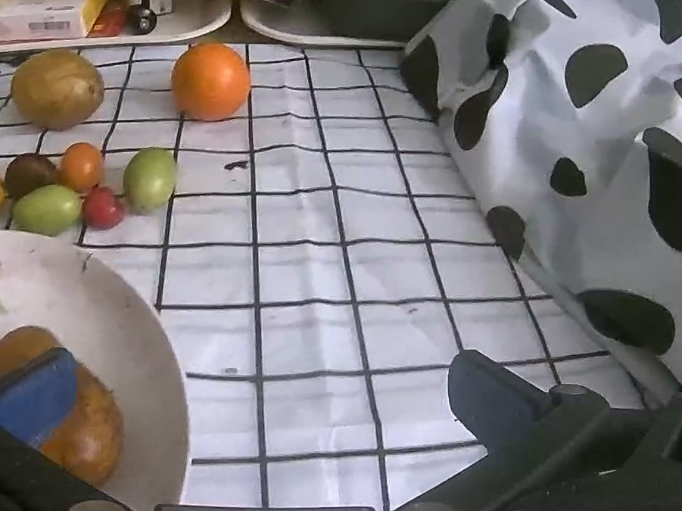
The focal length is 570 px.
<question>How wide is the orange located at (210, 80), for grasping purposes?
Options: 3.4 cm | 2.2 cm | 5.2 cm | 1.4 cm</question>
<answer>5.2 cm</answer>
<question>How far away from the viewer does the brown round fruit located at (29, 172) sit?
Options: 52.2 cm | 29.5 cm</question>
<answer>29.5 cm</answer>
<question>I'd like the distance from the camera to the orange located at (210, 80).
Options: 35.1 cm | 69.8 cm | 17.7 cm</question>
<answer>35.1 cm</answer>
<question>For the yellow-brown round fruit located at (54, 87) and the white flowered plate, whose distance to the camera is larger?
Options: the white flowered plate | the yellow-brown round fruit</question>
<answer>the yellow-brown round fruit</answer>
